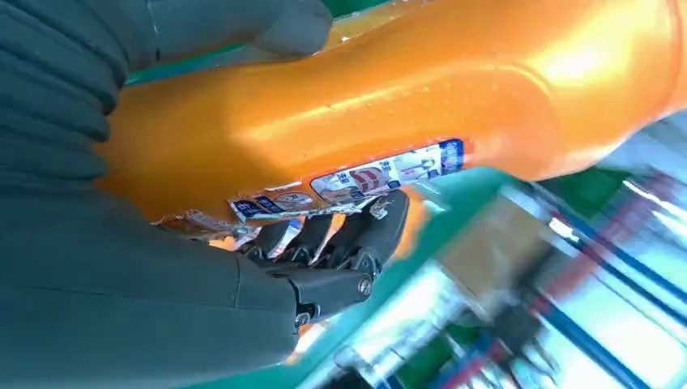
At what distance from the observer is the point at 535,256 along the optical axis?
0.722m

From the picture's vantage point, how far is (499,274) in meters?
0.715

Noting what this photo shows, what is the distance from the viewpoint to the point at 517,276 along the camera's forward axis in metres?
0.726

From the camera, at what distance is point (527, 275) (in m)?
0.722

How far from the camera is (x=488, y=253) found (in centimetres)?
73.4

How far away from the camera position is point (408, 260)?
68.9 centimetres
